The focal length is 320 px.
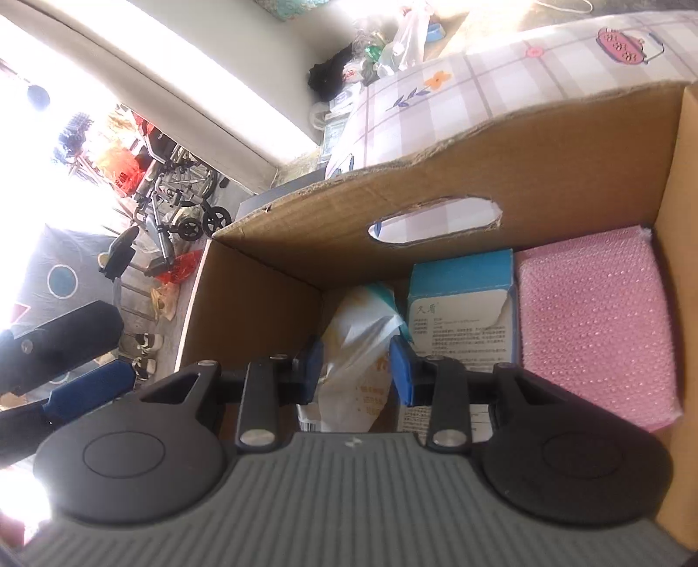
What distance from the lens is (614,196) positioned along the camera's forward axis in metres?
0.124

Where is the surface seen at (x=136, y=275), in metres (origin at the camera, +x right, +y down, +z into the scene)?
(-1.450, 0.070, 1.848)

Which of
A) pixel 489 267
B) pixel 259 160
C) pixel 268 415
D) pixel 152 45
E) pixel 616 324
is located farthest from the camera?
pixel 259 160

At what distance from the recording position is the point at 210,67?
3.244 ft

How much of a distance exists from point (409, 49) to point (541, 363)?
128.0cm

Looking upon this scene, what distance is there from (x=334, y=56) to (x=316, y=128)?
1.372 feet

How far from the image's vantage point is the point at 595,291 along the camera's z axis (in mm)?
148

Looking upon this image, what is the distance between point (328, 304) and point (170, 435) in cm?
18.4

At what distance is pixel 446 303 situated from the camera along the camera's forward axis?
19.2 centimetres

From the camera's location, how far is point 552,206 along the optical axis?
14.2cm

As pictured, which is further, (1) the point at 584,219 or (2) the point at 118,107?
(2) the point at 118,107

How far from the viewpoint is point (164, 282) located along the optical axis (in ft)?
5.847

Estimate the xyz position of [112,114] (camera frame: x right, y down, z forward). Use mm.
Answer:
(-1734, -1090, 1694)

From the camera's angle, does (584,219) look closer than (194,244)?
Yes

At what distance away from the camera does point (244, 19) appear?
3.523 ft

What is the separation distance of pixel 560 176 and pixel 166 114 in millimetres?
1400

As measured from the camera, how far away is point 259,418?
0.063 m

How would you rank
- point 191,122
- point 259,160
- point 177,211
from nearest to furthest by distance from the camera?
point 191,122 → point 259,160 → point 177,211

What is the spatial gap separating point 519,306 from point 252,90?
1.245 metres

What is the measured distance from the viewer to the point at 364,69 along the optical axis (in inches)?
49.18

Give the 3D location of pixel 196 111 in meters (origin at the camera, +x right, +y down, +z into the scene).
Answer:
(-0.670, -0.656, 1.168)

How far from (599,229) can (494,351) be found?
9.6cm

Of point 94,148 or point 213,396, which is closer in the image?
point 213,396
